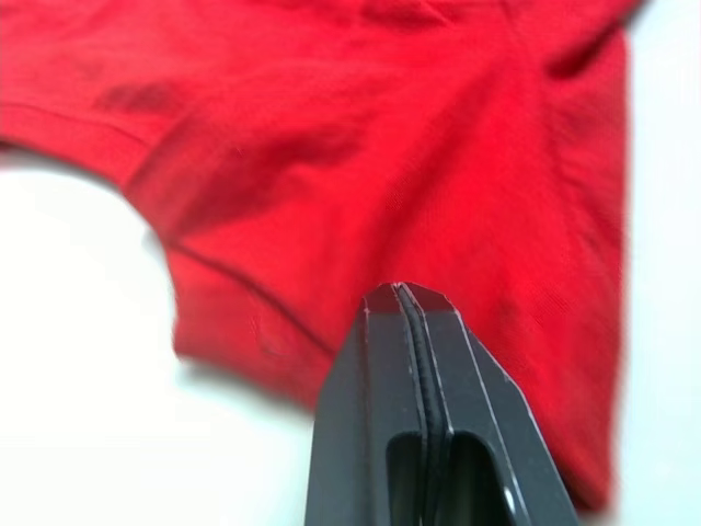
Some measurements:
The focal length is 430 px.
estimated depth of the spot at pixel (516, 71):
5.2 inches
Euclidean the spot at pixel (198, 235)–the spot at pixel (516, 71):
4.3 inches
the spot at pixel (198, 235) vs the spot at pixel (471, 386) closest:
the spot at pixel (471, 386)
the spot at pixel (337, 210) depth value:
4.4 inches
